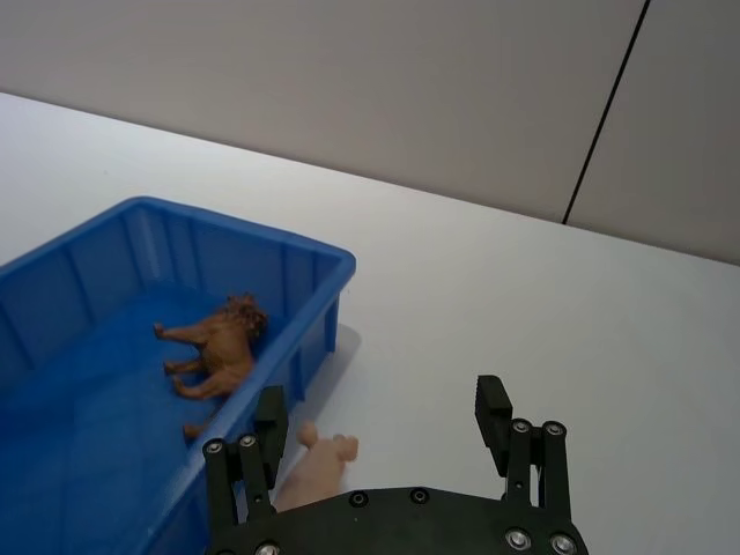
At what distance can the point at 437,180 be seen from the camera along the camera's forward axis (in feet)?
1.790

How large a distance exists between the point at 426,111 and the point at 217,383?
0.376 metres

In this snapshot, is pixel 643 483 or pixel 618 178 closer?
pixel 643 483

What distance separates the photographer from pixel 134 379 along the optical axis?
0.937ft

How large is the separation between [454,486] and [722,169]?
41.4 cm

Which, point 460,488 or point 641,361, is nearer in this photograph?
point 460,488

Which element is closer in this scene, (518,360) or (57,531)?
(57,531)

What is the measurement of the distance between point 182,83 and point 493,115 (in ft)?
1.306

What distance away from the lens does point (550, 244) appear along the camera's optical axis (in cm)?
47.4

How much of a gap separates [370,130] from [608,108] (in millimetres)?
253

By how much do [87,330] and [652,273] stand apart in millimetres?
496

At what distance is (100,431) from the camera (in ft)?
0.836

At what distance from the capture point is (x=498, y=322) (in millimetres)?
371

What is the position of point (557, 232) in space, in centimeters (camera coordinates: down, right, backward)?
(-4.9, 20.6, -49.2)

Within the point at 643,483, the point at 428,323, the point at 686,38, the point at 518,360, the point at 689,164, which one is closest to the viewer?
the point at 643,483

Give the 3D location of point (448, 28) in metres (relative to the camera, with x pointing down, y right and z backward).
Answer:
(-0.251, 0.081, -0.454)

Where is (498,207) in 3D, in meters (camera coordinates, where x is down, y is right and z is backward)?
(-0.084, 0.155, -0.538)

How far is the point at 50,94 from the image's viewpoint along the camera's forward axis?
670mm

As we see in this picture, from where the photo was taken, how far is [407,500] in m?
0.110

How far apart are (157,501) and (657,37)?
0.505 m

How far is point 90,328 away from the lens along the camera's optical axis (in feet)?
1.024

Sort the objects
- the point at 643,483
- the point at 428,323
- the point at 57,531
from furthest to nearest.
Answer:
the point at 428,323, the point at 643,483, the point at 57,531

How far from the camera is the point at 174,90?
0.599 meters
